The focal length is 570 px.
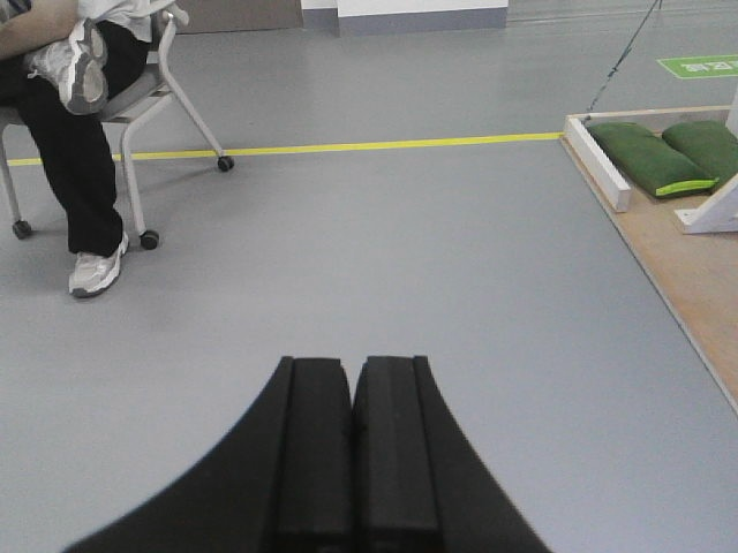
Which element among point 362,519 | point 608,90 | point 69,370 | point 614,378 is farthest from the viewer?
point 608,90

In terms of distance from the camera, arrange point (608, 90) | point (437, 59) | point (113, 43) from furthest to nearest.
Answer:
1. point (437, 59)
2. point (608, 90)
3. point (113, 43)

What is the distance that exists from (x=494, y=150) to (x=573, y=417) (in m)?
1.198

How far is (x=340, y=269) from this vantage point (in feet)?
5.250

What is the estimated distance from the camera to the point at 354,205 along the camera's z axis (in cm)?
187.2

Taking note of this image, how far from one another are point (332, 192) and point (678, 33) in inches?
91.44

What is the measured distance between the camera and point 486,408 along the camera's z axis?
3.887 feet

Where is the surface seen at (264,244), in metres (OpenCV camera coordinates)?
(-0.275, -0.018, 1.723)

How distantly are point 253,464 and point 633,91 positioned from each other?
9.233 feet

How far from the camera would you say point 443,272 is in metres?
1.560

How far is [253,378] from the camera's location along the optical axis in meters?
1.295

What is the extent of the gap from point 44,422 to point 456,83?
218.0 centimetres

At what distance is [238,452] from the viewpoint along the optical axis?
0.319 feet

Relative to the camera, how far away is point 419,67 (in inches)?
114.66

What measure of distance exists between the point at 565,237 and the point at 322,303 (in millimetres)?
728

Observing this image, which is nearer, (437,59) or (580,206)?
(580,206)

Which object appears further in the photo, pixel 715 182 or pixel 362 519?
pixel 715 182

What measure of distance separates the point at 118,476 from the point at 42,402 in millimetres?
307

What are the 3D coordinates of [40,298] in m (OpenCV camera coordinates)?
(-0.864, 0.132, 1.584)

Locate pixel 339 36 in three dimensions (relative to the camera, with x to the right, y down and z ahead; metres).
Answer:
(-0.098, -1.293, 3.456)

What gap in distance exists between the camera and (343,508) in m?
0.090

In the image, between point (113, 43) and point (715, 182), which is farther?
point (715, 182)

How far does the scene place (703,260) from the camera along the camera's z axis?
150.0cm
